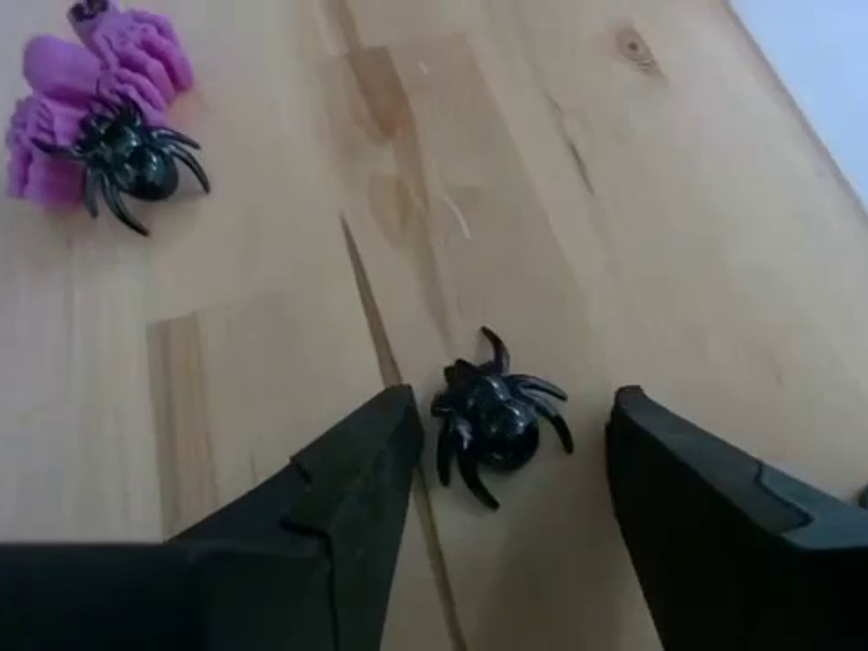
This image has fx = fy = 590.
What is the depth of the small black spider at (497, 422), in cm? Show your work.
Physical span ≈ 2.7 cm
Edges: (443, 485), (536, 377)
Span in pixels = sqrt((536 - 443)^2 + (485 - 377)^2) = 143 px
Depth = focal length * physical span / span in pixels = 590 * 2.7 / 143 = 11.1 cm
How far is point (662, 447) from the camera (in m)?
0.08
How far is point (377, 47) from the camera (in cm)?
15.1
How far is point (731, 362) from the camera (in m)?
0.12
